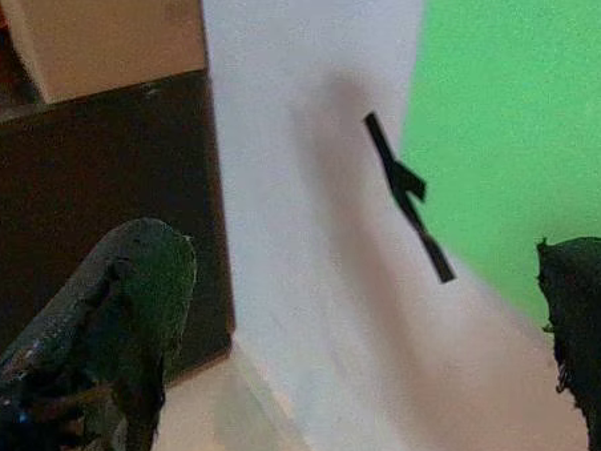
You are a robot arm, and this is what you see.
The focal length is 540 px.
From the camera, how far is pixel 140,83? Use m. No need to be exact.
Pixel 140,83 sits about 0.59 m away.
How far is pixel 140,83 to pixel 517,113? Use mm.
~445 mm
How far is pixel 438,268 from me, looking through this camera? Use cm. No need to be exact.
Looks like 38 cm.
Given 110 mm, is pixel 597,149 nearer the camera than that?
No
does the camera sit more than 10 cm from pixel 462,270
Yes
